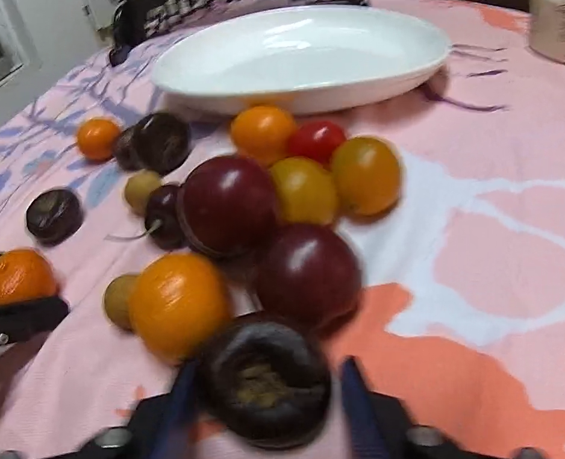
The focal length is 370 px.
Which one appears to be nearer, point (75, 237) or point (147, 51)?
point (75, 237)

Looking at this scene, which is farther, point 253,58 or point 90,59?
point 90,59

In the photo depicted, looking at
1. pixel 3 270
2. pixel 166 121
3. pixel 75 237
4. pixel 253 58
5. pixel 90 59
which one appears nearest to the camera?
pixel 3 270

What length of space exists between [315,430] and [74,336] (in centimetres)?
11.7

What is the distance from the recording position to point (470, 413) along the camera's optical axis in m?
0.104

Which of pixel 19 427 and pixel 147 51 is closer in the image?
pixel 19 427

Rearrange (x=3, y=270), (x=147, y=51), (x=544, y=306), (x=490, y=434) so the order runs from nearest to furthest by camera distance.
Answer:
(x=490, y=434), (x=544, y=306), (x=3, y=270), (x=147, y=51)

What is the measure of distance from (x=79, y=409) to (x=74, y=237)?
0.121m

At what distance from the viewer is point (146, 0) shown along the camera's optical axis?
49.0cm

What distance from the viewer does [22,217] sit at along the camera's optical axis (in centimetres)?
23.8

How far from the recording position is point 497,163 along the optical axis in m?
0.192

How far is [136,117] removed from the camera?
0.311 meters

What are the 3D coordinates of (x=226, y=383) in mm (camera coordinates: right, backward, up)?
(-17, -103, -46)

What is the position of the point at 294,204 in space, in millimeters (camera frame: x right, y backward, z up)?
(5, -155, 11)

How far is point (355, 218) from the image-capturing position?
7.03 inches

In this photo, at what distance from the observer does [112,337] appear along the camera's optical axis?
14.5 centimetres

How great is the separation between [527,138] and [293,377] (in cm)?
21.8

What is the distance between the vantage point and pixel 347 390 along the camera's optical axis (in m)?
0.104

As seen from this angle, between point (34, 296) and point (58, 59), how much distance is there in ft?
4.672

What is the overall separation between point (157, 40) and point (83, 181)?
0.390m

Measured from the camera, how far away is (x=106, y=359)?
0.449ft

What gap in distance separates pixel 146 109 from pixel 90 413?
27.9 cm

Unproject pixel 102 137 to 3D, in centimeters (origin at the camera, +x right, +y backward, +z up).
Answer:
(-13.6, -25.5, 7.4)
